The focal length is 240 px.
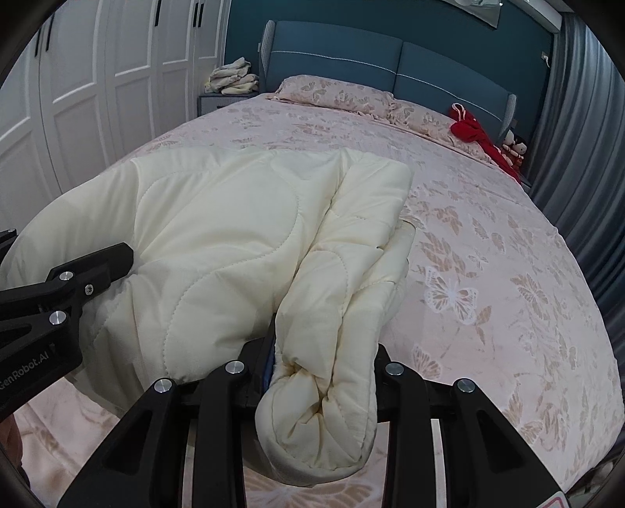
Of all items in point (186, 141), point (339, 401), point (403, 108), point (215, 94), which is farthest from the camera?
point (215, 94)

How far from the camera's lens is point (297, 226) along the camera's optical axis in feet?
0.40

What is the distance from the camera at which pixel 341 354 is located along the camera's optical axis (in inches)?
2.91

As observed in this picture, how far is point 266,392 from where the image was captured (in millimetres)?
68

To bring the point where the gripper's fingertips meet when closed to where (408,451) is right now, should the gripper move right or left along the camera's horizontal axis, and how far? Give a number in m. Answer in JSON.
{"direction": "right", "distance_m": 0.021}

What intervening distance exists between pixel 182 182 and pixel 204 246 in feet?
0.16

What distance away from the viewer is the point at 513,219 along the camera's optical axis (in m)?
0.62

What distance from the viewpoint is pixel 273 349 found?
87 mm

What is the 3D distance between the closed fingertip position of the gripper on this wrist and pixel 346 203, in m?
0.07

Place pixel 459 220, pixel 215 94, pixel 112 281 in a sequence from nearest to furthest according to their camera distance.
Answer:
pixel 112 281
pixel 459 220
pixel 215 94

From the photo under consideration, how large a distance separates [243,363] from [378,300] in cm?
5.5

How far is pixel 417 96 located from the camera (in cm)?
124.8

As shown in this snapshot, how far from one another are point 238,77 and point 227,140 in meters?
1.23

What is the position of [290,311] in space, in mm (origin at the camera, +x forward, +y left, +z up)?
(84, 8, -17)

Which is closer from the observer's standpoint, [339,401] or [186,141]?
[339,401]

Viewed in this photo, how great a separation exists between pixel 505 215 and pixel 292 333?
879 millimetres

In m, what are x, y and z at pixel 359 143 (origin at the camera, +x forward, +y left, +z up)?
(0.757, -0.158, 0.413)

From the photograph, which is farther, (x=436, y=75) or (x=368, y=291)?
(x=436, y=75)

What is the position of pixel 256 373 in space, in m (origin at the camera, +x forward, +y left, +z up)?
(0.074, 0.019, -0.037)

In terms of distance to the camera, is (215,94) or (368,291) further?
(215,94)

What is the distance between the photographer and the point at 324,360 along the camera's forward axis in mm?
71

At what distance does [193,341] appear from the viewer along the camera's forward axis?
0.260ft

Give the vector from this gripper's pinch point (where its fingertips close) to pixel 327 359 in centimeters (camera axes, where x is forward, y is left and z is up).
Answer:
(-5.8, -0.3, 0.6)

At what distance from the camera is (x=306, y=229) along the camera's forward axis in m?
0.12

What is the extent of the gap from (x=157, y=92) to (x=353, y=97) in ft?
3.93

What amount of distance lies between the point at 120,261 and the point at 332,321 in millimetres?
103

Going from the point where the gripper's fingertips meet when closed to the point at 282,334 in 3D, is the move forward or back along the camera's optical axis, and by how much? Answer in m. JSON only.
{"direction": "back", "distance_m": 0.047}
